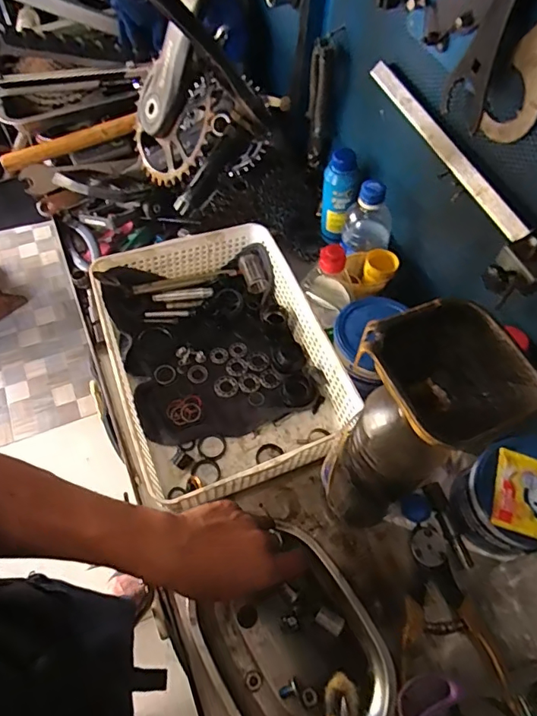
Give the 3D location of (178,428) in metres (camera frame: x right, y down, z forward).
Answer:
(-0.109, 0.085, 0.598)

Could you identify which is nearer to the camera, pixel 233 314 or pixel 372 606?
pixel 372 606

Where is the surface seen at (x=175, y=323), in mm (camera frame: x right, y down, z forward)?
(-127, -48, 676)

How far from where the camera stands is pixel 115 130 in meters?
0.785

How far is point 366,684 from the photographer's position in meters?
0.489

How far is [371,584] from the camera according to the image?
0.542 m

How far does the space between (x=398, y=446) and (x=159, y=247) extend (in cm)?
41.8

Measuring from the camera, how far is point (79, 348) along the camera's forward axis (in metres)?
1.619

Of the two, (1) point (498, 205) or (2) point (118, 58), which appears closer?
(1) point (498, 205)

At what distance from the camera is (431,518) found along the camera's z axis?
0.569 meters

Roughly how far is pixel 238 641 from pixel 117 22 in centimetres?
94.5

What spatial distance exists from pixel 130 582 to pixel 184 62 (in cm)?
116.5

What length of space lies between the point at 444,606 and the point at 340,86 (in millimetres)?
651

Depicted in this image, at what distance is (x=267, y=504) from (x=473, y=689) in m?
0.263

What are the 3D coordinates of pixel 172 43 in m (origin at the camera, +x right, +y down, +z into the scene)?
(-0.088, -0.289, 0.448)

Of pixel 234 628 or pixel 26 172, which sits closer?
pixel 234 628

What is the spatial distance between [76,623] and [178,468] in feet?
0.620

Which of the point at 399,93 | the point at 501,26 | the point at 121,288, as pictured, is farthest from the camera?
the point at 121,288

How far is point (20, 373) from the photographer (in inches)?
61.89

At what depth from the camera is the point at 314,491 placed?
23.10 inches

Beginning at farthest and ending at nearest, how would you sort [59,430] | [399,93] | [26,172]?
[59,430] → [26,172] → [399,93]

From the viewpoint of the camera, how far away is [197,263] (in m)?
0.697

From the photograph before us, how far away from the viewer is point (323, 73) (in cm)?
65.9
